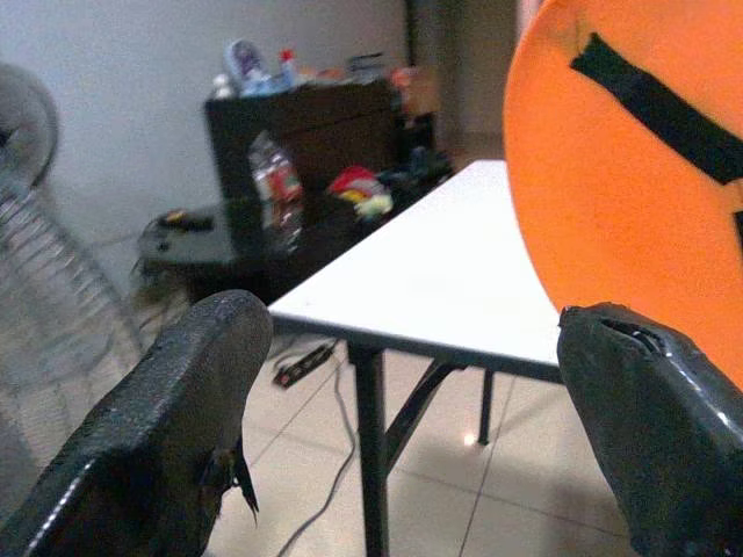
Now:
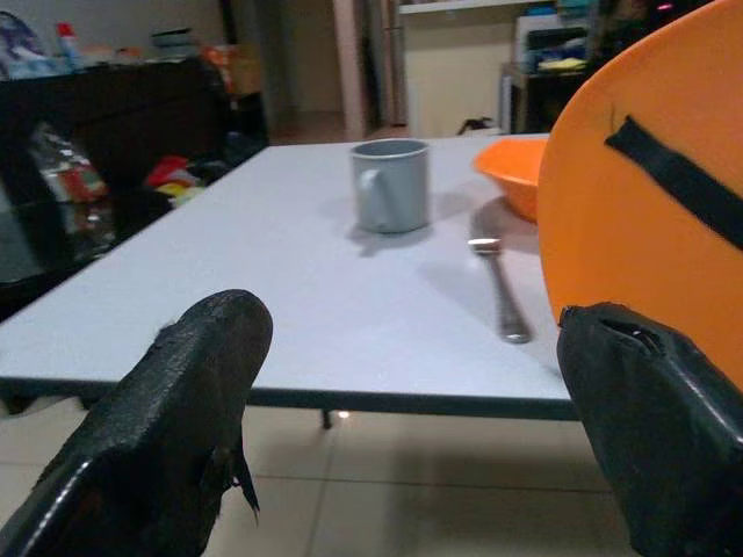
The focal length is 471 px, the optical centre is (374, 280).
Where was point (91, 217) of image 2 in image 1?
[285, 215]
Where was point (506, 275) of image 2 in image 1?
out of view
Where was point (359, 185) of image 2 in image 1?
hidden
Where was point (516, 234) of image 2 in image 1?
out of view
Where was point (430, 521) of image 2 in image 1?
out of view
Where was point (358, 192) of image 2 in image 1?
hidden
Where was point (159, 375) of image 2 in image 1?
on the gripper
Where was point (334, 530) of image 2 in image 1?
[486, 546]
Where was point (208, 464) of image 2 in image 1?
on the gripper
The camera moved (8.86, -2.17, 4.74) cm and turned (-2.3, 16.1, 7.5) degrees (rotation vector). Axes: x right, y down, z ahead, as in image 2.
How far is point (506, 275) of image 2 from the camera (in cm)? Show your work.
In image 1: out of view, so can't triangulate
Estimated depth ≈ 38.5 cm
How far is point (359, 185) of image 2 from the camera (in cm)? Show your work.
In image 1: hidden, so can't triangulate
Estimated depth ≈ 45.5 cm
